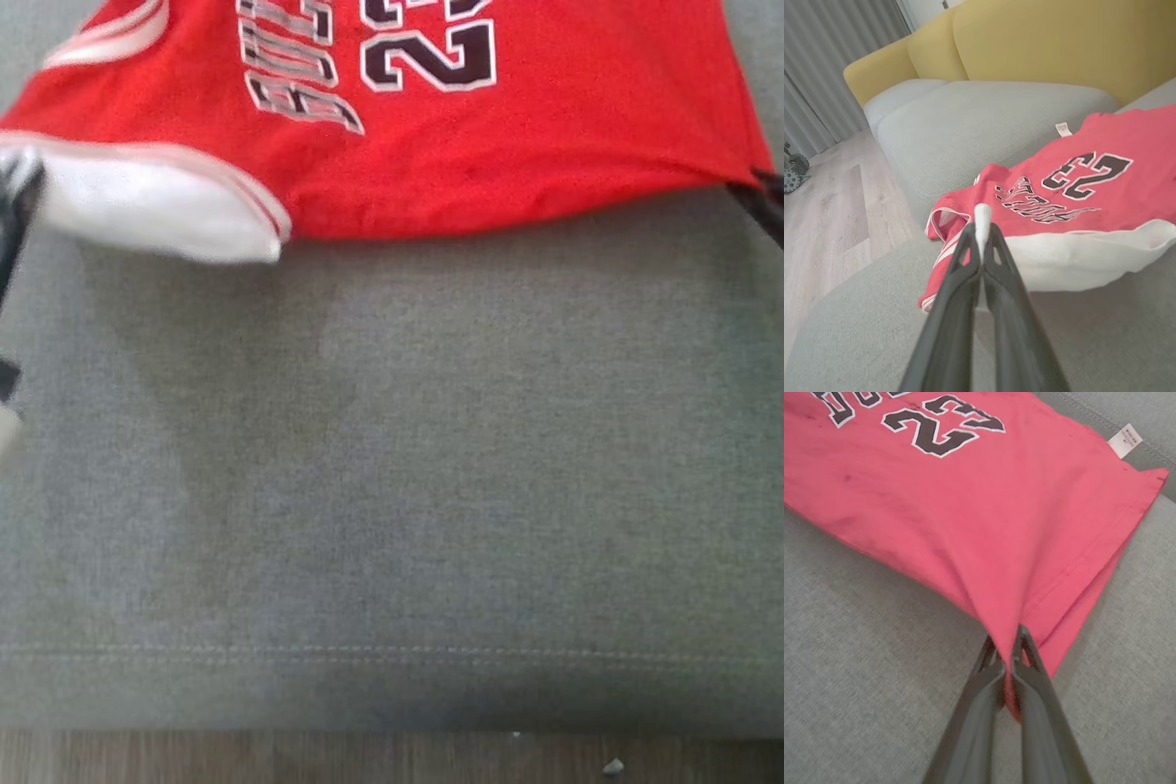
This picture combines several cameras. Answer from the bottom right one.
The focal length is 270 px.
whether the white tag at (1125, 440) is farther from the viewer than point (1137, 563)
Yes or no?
Yes.

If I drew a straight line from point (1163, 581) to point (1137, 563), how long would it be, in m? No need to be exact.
0.02m.

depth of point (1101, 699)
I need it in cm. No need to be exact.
13cm.

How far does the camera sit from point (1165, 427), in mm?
364mm.

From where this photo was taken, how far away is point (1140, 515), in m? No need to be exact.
0.22m.

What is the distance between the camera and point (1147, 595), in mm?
174mm.

